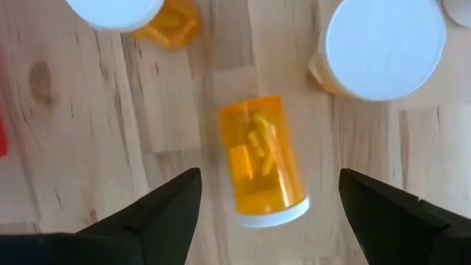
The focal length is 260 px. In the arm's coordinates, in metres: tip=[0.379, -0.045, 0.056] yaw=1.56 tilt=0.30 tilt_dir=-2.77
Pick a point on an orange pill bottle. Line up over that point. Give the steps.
Orange pill bottle: pixel (272, 200)
Spot straight below the gripper: (274, 166)
Error right in the picture ≈ -0.001 m
Error up in the picture ≈ -0.018 m
Picture right, in the arm's axes = (cos(yaw), sin(yaw)) = (cos(1.56), sin(1.56)) = (0.011, 1.000)
Picture up, in the arm's axes = (-sin(yaw), cos(yaw)) = (-1.000, 0.011)
Move = error right · picture right + error up · picture up = -0.001 · (0.011, 1.000) + (-0.018) · (-1.000, 0.011) = (0.018, -0.001) m
New position = tip + move = (0.379, -0.045) + (0.018, -0.001) = (0.397, -0.046) m
Length of the move = √(0.018² + (-0.001)²) = 0.018 m
Lined up already (within 0.02 m)? 0.018 < 0.02, so yes
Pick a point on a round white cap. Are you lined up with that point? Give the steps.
Round white cap: pixel (385, 34)
Spot straight below the gripper: (274, 166)
Error right in the picture ≈ 0.042 m
Error up in the picture ≈ 0.058 m
Picture right, in the arm's axes = (cos(yaw), sin(yaw)) = (cos(1.56), sin(1.56)) = (0.011, 1.000)
Picture up, in the arm's axes = (-sin(yaw), cos(yaw)) = (-1.000, 0.011)
Move = error right · picture right + error up · picture up = 0.042 · (0.011, 1.000) + 0.058 · (-1.000, 0.011) = (-0.058, 0.043) m
New position = tip + move = (0.379, -0.045) + (-0.058, 0.043) = (0.321, -0.002) m
Length of the move = √((-0.058)² + 0.043²) = 0.072 m
Lined up (within 0.02 m)? 0.072 ≥ 0.02, so no
